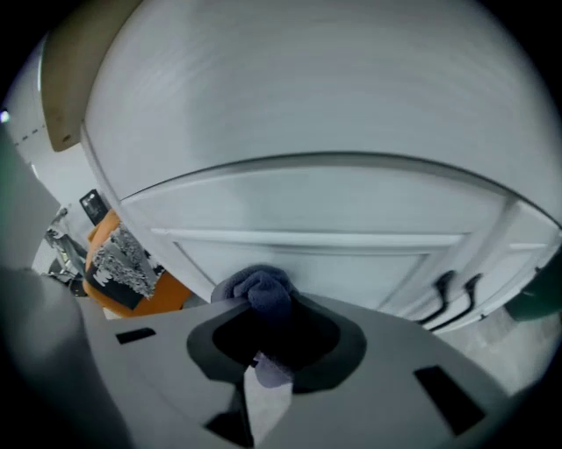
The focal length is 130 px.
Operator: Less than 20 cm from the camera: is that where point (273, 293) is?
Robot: Yep.
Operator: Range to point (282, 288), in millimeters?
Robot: 95
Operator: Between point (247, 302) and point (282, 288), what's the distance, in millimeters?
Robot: 28
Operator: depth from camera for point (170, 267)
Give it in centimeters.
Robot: 14.7
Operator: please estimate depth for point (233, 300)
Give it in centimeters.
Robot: 9.0
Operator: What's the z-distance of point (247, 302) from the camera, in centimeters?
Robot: 8.7
